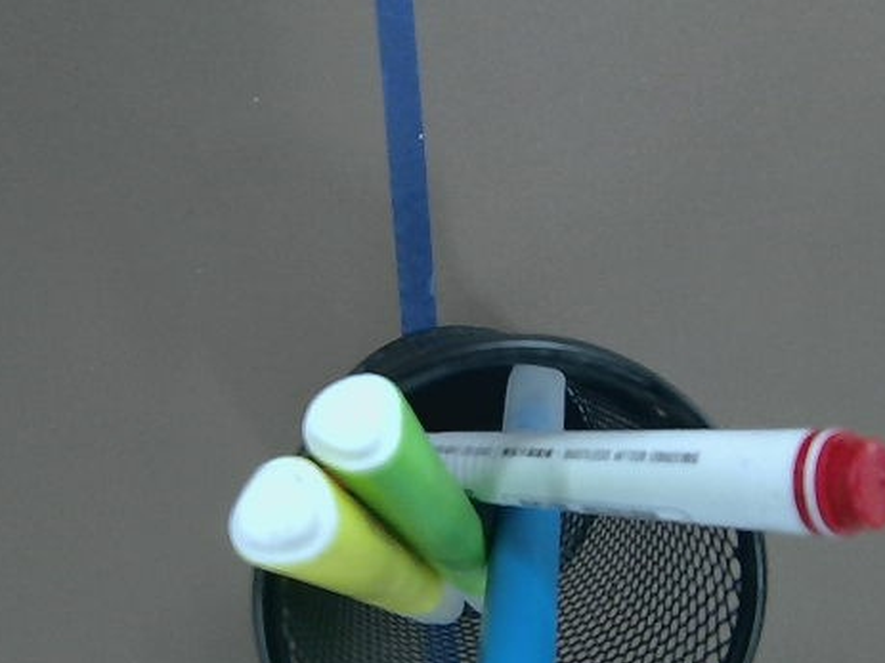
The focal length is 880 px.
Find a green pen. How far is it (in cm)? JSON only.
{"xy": [362, 430], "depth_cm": 12.7}
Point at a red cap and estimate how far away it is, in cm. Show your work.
Position in the image: (855, 467)
Endpoints: (857, 434), (857, 530)
Size in pixels = 530 - 434 = 96 px
Physical size ~ 1.3 cm
Depth = focal length * physical size / size in pixels = 880 * 1.3 / 96 = 11.9 cm
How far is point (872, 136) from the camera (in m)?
0.25
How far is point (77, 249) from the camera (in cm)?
23.2
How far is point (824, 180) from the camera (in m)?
0.25
